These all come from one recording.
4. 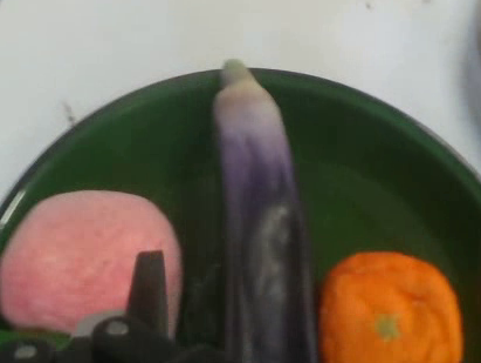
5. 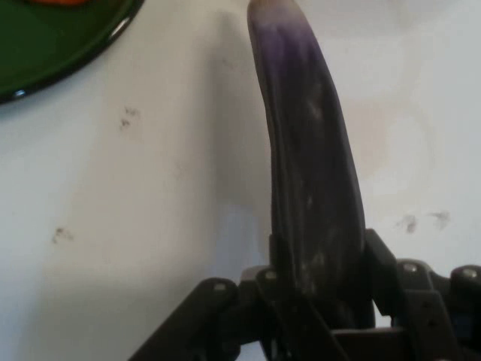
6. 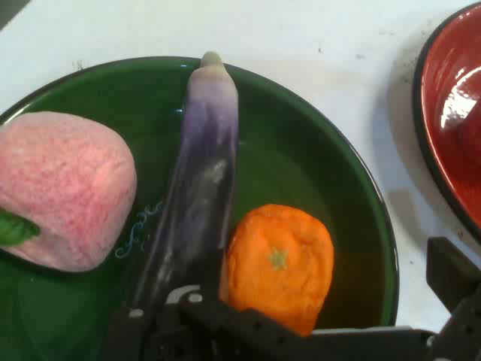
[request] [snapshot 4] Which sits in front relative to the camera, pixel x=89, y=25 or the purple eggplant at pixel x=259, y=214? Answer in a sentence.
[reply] That's the purple eggplant at pixel x=259, y=214.
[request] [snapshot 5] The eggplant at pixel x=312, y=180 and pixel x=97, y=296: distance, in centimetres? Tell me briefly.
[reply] About 14.4 centimeters, straight-line.
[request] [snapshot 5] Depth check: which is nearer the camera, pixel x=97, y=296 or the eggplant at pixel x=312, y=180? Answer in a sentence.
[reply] The eggplant at pixel x=312, y=180 sits closer.
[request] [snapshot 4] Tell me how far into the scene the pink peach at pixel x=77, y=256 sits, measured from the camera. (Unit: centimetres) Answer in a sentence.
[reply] The camera is 24.1 centimeters from the pink peach at pixel x=77, y=256.
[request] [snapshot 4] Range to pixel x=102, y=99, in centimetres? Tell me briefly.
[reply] About 34.3 centimeters from the camera.
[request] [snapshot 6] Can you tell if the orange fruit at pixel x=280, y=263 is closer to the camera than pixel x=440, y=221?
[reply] yes
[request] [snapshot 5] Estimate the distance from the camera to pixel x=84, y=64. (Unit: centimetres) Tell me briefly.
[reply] Roughly 23.8 centimeters from the viewpoint.
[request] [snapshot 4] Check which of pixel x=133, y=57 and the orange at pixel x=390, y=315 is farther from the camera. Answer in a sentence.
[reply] I'd go with pixel x=133, y=57.
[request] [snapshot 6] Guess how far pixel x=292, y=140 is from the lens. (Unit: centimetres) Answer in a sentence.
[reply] It's about 26.7 centimeters away.
